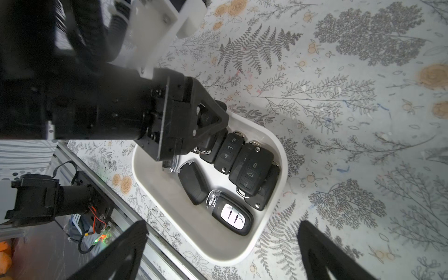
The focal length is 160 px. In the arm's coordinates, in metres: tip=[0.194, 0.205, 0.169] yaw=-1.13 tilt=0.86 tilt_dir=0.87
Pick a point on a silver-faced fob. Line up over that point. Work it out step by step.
Silver-faced fob: pixel (230, 215)
Going straight down, the gripper lands at: (266, 208)
Gap right in the image ≈ -0.053 m
Gap up in the image ≈ -0.011 m
Image right, in the arm's axes = (cos(yaw), sin(yaw)) = (cos(-1.13), sin(-1.13)) = (0.427, -0.904)
Image up, in the arm's axes = (-sin(yaw), cos(yaw)) = (0.904, 0.427)
Move = gap right * image right + gap up * image up = -0.053 * (0.427, -0.904) + (-0.011) * (0.904, 0.427) = (-0.033, 0.043) m
New position = tip + move = (0.194, 0.205) + (-0.033, 0.043) = (0.161, 0.248) m
Distance to move = sqrt((-0.033)^2 + 0.043^2) = 0.054 m
Lined up before moving (within 0.02 m)? 0.054 >= 0.02, so no
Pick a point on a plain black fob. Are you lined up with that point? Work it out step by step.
Plain black fob: pixel (194, 184)
Going straight down, the gripper lands at: (266, 208)
Gap right in the image ≈ -0.118 m
Gap up in the image ≈ 0.031 m
Image right, in the arm's axes = (cos(yaw), sin(yaw)) = (cos(-1.13), sin(-1.13)) = (0.427, -0.904)
Image up, in the arm's axes = (-sin(yaw), cos(yaw)) = (0.904, 0.427)
Move = gap right * image right + gap up * image up = -0.118 * (0.427, -0.904) + 0.031 * (0.904, 0.427) = (-0.022, 0.120) m
New position = tip + move = (0.194, 0.205) + (-0.022, 0.120) = (0.172, 0.325) m
Distance to move = sqrt((-0.022)^2 + 0.120^2) = 0.122 m
Lined up (within 0.02 m)? 0.122 >= 0.02, so no
